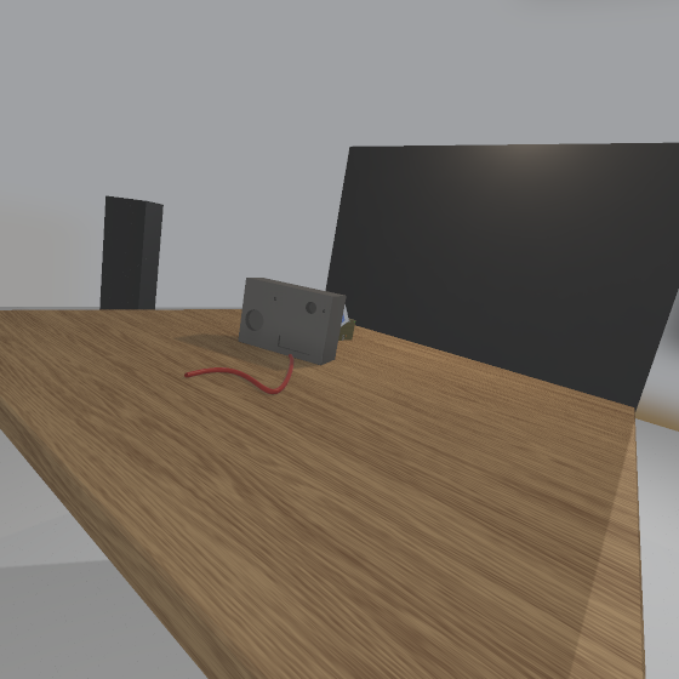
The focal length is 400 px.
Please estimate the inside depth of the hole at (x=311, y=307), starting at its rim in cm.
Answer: 1.3 cm
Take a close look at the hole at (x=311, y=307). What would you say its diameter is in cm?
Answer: 1.9 cm
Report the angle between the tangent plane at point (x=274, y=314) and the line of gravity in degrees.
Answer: 0°
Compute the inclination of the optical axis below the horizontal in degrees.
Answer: 12°
